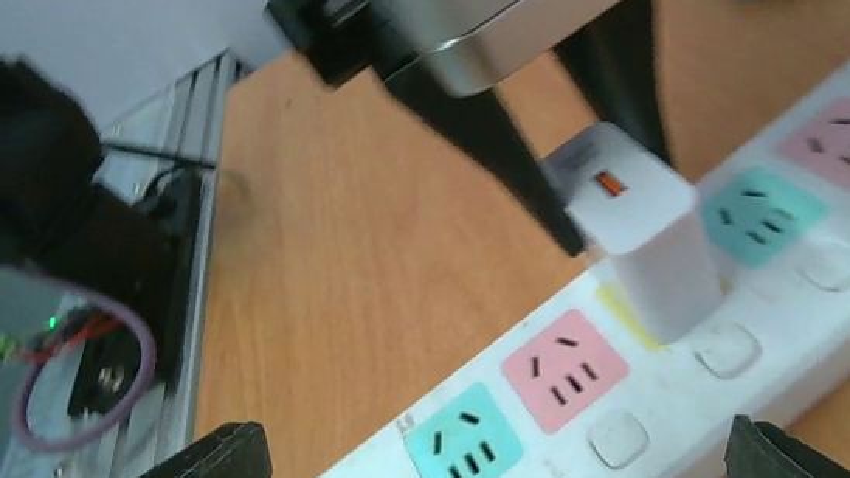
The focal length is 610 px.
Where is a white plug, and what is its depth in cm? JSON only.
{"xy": [636, 210], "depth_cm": 16.4}
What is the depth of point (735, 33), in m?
0.314
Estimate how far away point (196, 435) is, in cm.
30.4
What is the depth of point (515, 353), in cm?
21.1
